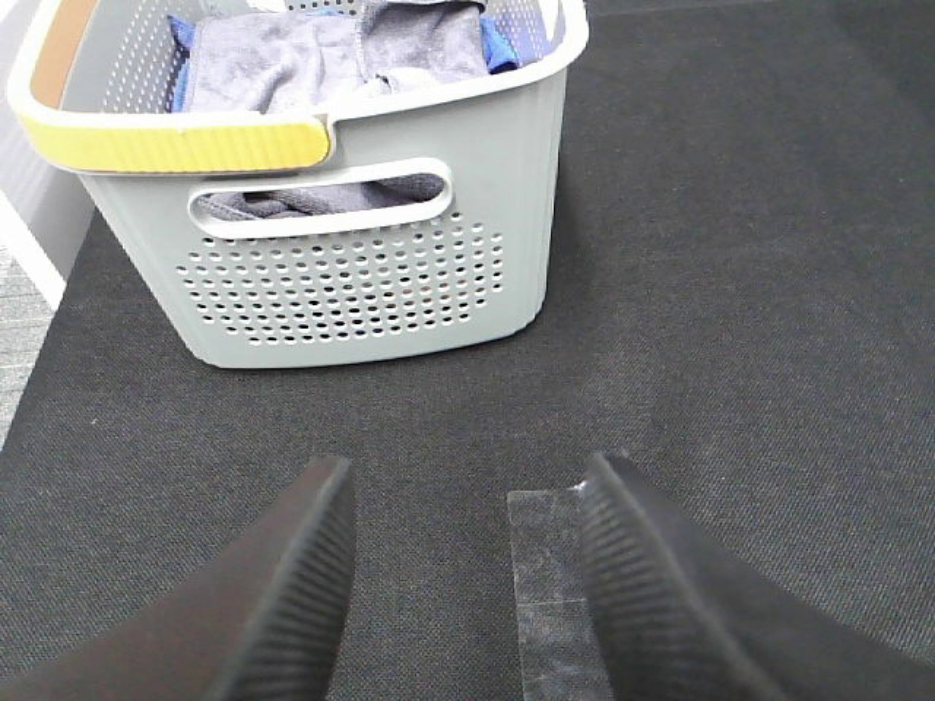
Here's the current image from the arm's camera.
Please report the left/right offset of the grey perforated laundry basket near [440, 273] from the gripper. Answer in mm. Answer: Left: 9 millimetres
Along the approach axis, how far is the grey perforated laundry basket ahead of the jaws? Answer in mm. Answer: Around 272 millimetres
